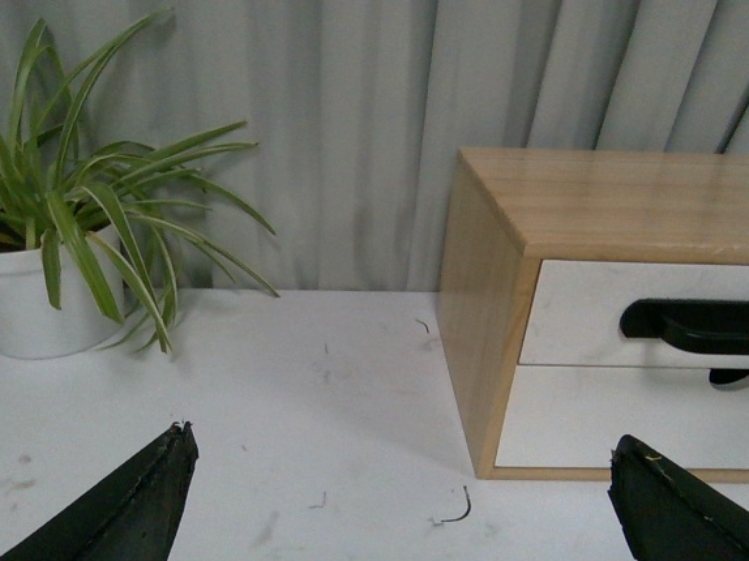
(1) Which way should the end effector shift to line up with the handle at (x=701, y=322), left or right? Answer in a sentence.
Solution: In the photo, the handle at (x=701, y=322) is found to the right of the gripper.
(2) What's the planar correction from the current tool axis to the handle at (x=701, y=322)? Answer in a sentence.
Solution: Aligning the claw with the handle at (x=701, y=322) in the end effector's frame takes 21.7 cm to the right and 9.7 cm down.
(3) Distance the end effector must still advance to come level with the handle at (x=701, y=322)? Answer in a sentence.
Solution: The approach depth from the fingertips to the handle at (x=701, y=322) is about 20.7 cm.
